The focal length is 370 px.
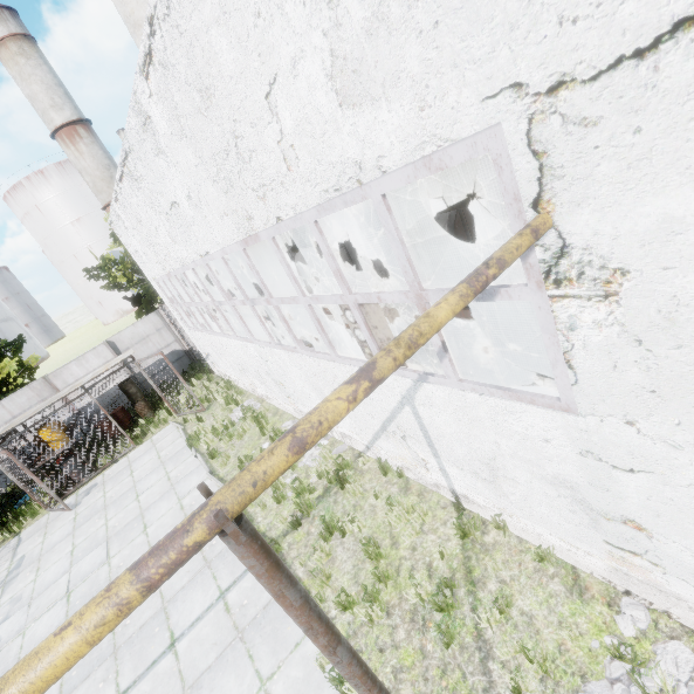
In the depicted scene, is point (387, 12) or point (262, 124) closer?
point (387, 12)

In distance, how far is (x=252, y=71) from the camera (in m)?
3.75

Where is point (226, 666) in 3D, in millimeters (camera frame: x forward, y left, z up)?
(5676, 1847, -4878)

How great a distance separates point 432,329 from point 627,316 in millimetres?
1537

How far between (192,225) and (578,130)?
7422mm

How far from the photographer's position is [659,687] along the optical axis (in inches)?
144

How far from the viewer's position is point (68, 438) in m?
14.0

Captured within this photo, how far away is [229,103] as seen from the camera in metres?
4.33

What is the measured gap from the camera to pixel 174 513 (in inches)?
384

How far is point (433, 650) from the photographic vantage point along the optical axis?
186 inches

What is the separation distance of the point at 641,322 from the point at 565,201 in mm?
937

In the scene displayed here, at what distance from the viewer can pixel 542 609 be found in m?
4.59

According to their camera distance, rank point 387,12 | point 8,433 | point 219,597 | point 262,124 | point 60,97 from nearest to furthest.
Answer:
point 387,12 → point 262,124 → point 219,597 → point 8,433 → point 60,97

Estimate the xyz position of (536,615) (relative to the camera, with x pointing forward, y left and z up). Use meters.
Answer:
(4.57, -2.28, -3.23)

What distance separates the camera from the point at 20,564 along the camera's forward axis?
11.0m

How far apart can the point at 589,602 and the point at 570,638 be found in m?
0.52

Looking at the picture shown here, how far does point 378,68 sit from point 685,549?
15.6 feet

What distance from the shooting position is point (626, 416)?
2.99m

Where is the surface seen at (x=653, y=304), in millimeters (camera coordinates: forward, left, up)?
(2382, -1907, 261)

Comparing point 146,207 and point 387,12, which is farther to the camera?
point 146,207

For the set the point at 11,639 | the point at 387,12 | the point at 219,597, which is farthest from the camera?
the point at 11,639

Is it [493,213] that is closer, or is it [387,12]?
[387,12]

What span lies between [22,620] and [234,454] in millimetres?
5949
